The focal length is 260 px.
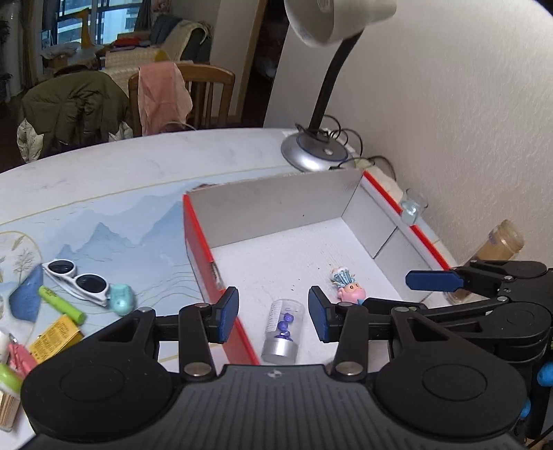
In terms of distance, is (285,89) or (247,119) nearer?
(285,89)

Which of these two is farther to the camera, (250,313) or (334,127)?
(334,127)

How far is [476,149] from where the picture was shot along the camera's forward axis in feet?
1.400

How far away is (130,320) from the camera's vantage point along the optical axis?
0.084 metres

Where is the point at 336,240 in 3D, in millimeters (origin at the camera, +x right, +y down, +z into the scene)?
(103, 17, 421)

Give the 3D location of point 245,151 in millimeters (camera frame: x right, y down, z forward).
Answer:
(-62, -170, 542)

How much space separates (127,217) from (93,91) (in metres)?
0.889

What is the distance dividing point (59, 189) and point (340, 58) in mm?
607

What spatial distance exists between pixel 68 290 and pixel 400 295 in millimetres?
483

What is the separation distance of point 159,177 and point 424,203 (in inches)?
19.62

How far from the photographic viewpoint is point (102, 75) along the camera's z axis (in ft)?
2.498

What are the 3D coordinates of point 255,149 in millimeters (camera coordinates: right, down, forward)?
(-42, -179, 557)

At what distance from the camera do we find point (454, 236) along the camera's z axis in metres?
0.527

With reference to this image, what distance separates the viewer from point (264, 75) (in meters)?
2.932

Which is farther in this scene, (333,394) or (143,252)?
(143,252)

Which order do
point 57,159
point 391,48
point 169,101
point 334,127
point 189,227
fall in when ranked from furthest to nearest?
point 169,101, point 334,127, point 391,48, point 57,159, point 189,227

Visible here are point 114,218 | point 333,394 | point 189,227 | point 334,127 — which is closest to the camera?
point 333,394

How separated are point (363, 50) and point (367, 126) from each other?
0.243m

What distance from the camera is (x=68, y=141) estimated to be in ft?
2.887

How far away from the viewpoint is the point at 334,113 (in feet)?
2.573

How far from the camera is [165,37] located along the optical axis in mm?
2029

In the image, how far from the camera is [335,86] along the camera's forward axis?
74.3 centimetres

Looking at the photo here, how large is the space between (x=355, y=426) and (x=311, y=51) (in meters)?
1.020
